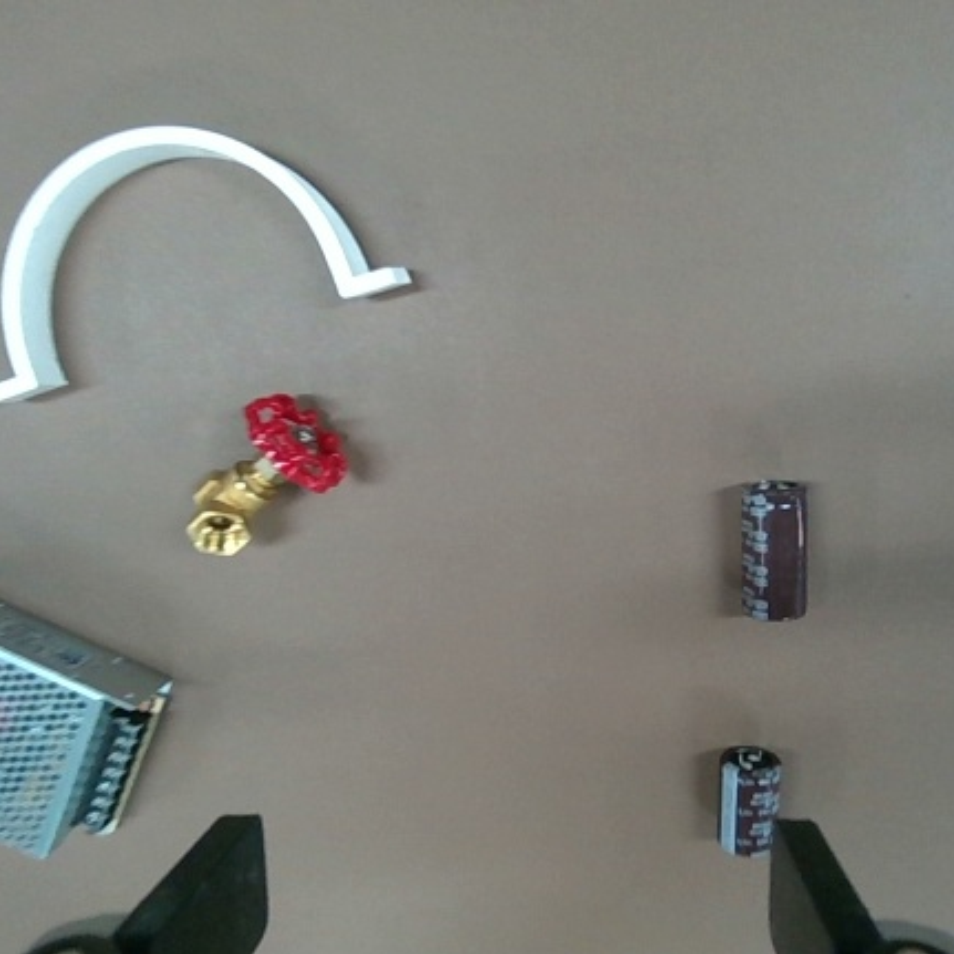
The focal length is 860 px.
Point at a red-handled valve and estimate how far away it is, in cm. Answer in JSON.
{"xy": [302, 452], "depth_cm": 37.2}
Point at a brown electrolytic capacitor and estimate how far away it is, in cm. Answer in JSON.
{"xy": [773, 503], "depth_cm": 38.5}
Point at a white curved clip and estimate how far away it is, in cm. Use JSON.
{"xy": [89, 171], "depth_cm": 37.2}
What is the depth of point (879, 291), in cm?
39.0
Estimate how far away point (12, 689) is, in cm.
40.6
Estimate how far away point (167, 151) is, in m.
0.374
